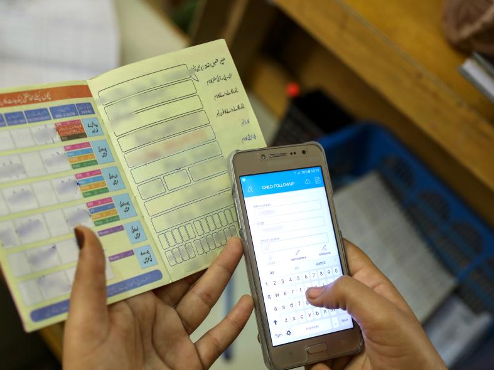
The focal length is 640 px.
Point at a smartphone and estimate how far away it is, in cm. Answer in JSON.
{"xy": [291, 252], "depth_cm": 47.1}
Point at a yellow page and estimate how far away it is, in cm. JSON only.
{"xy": [50, 193], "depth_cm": 42.1}
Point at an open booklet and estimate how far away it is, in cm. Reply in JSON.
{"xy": [107, 172], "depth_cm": 44.5}
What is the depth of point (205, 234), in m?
0.461
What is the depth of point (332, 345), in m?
0.468
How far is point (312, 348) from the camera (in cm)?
46.3
